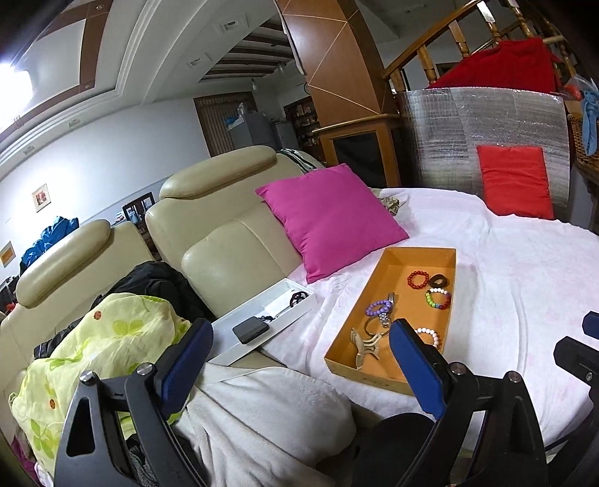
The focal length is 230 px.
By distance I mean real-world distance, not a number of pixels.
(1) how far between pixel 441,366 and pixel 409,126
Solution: about 52.6 inches
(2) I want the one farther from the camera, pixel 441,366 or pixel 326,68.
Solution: pixel 326,68
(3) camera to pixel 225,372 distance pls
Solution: about 16.8 inches
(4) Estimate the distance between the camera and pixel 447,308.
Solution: about 16.2 inches
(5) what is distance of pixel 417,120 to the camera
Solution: about 37.9 inches
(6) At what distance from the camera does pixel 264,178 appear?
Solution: about 35.6 inches
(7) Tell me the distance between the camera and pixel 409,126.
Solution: about 39.8 inches
